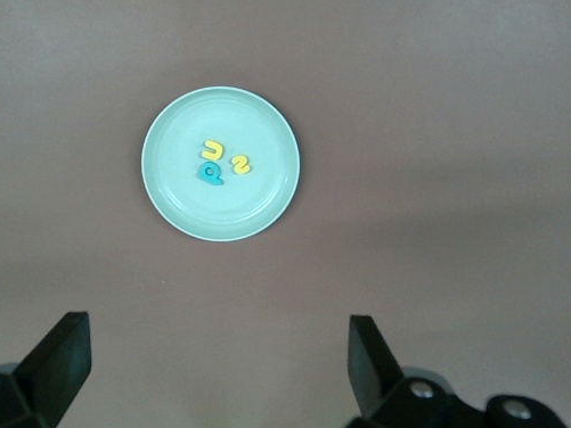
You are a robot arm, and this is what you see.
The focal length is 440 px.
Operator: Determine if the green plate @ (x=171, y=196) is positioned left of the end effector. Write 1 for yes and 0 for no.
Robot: 1
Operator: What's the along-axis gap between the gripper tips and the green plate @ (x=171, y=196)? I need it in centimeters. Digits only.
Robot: 41.2
